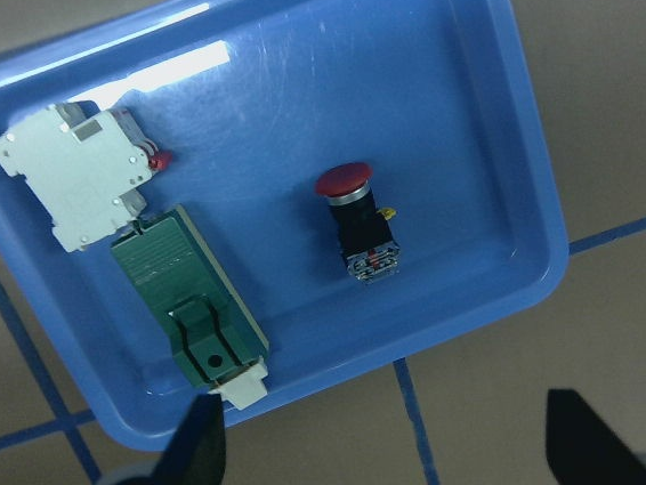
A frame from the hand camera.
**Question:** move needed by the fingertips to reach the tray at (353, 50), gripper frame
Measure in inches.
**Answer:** 0.2 inches left, then 5.5 inches up, then 7.6 inches forward

